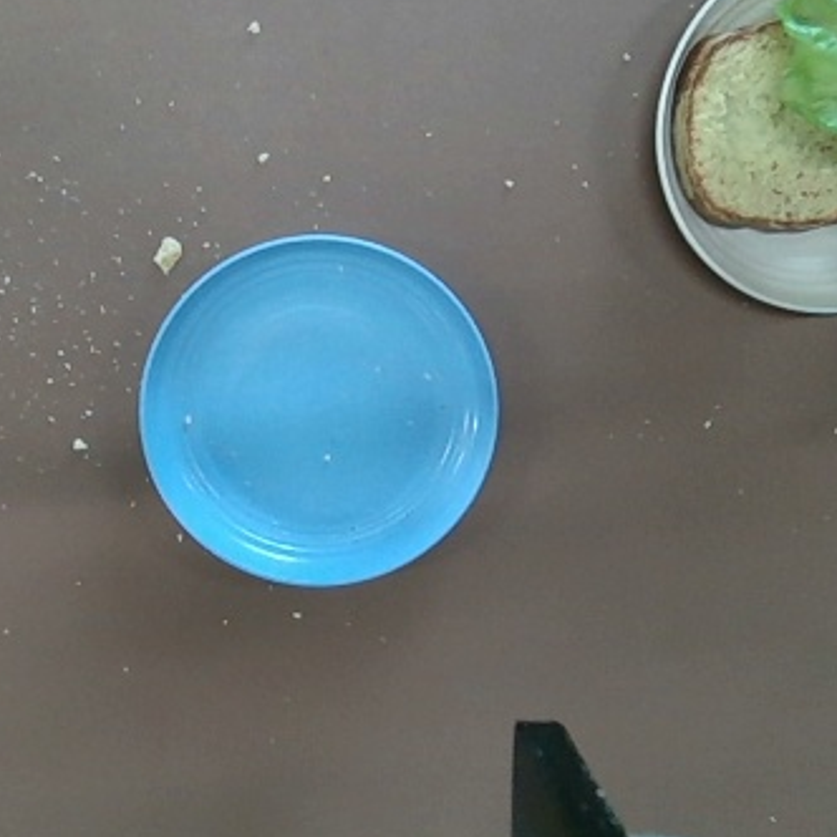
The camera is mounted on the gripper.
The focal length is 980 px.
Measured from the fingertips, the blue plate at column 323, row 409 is 39.7 cm away.
